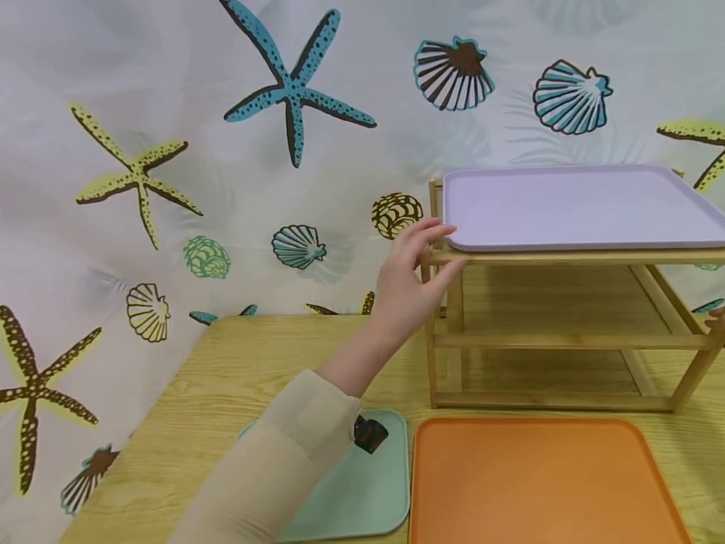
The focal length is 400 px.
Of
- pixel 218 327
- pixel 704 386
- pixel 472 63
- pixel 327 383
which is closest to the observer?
pixel 327 383

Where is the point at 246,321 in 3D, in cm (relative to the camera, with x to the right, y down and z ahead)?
(-22.4, 10.8, 82.9)

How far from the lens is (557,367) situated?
59.0cm

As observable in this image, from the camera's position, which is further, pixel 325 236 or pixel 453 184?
pixel 325 236

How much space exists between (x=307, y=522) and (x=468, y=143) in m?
0.572

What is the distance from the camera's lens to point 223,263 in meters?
0.767

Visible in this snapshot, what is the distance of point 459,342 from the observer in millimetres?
490

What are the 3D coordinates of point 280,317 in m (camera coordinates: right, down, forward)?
(-0.159, 0.099, 0.821)

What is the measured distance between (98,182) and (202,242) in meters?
0.205

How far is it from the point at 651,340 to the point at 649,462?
0.175 metres

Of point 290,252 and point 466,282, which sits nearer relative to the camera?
point 466,282

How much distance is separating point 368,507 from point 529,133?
56.6 cm

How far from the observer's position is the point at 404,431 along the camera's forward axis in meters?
0.557

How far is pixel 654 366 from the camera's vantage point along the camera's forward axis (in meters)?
0.582

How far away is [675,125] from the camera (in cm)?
46.8

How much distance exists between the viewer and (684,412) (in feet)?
1.645

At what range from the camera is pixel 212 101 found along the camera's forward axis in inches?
21.88

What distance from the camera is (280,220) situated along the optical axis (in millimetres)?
656

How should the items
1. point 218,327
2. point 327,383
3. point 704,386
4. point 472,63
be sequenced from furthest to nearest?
point 218,327
point 704,386
point 472,63
point 327,383

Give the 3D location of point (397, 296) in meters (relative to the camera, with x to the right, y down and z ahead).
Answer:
(0.033, 0.025, 0.372)

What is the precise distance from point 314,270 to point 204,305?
0.231 m

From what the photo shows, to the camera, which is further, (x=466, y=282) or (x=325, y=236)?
(x=325, y=236)

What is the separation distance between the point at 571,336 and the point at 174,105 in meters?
0.610
